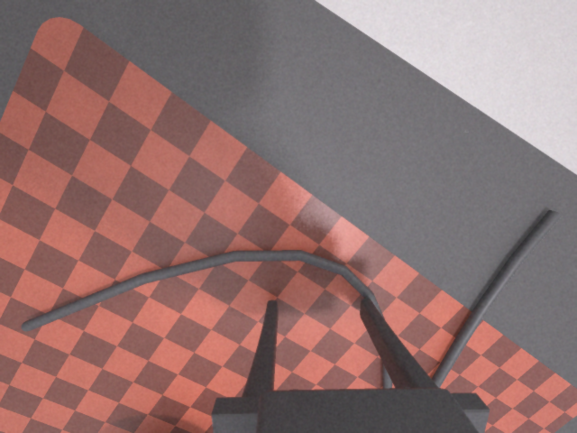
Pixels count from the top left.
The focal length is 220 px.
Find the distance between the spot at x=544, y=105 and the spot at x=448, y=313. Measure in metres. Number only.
1.536
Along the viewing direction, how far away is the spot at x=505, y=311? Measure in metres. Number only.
0.150
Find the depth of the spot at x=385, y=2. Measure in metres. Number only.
0.892
